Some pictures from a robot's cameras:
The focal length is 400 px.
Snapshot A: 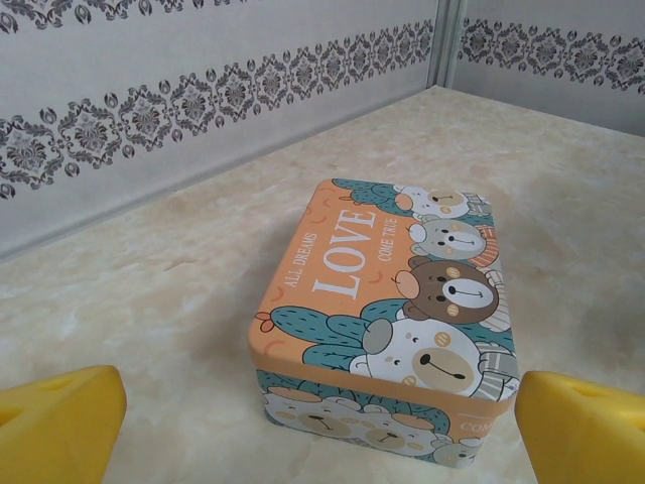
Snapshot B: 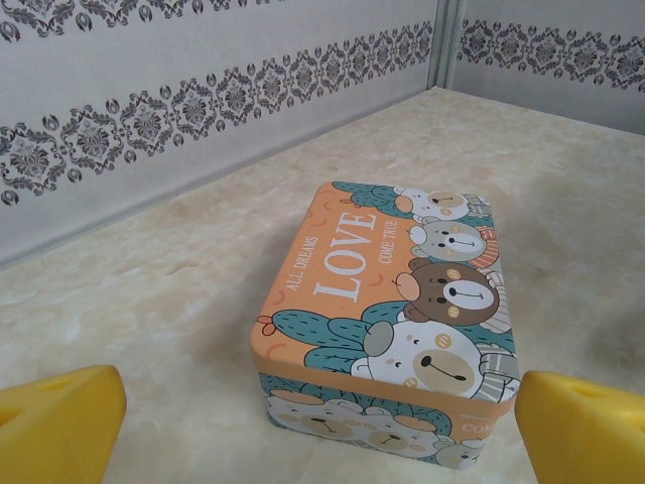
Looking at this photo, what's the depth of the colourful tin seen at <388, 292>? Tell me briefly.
22.1 centimetres or so.

